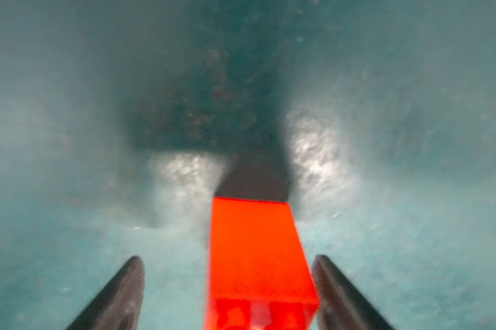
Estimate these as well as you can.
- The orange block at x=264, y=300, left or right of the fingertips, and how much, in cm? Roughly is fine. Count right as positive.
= 1
